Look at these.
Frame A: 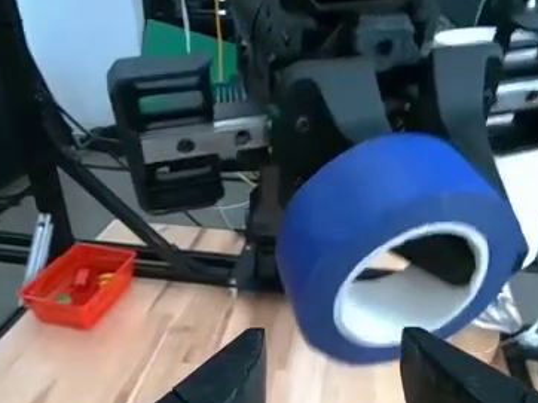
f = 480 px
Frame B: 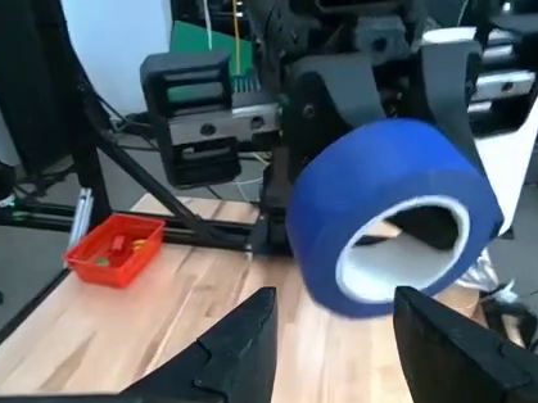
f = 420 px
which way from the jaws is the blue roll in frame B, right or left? right
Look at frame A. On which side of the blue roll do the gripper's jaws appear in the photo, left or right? left
